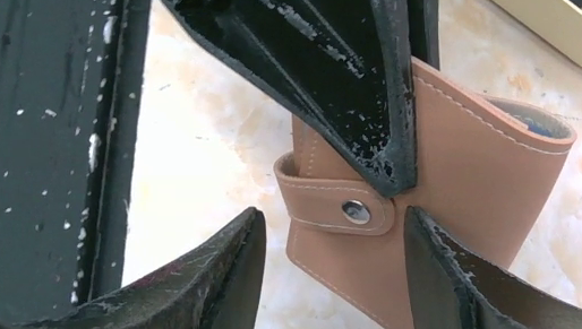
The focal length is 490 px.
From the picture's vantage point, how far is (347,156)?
5.35 inches

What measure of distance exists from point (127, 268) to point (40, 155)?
0.229 feet

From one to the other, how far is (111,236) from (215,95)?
0.087 meters

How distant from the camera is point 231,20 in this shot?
135 mm

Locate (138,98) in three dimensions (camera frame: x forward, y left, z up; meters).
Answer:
(0.262, 0.077, 0.034)

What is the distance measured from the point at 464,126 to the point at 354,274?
6.9cm

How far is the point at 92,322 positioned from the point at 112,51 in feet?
0.712

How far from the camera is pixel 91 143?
256 millimetres

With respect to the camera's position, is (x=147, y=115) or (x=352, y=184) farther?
(x=147, y=115)

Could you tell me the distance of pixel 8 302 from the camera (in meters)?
0.245

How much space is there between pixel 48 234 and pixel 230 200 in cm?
8.7

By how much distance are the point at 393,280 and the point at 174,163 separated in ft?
0.475

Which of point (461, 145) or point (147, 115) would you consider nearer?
point (461, 145)

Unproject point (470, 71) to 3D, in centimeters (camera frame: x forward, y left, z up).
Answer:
(26.8, -10.3, 5.3)

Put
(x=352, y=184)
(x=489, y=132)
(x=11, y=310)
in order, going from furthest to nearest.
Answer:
(x=11, y=310) → (x=352, y=184) → (x=489, y=132)

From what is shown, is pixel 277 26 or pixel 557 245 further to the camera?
pixel 557 245

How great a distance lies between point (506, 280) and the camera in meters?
0.089

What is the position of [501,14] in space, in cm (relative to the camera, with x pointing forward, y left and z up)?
(27.2, -12.3, 8.8)

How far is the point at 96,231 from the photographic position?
0.253m

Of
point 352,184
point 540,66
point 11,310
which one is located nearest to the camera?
point 352,184

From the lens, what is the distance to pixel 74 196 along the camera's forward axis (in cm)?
25.3

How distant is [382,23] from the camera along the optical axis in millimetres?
110

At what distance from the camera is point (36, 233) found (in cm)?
25.0
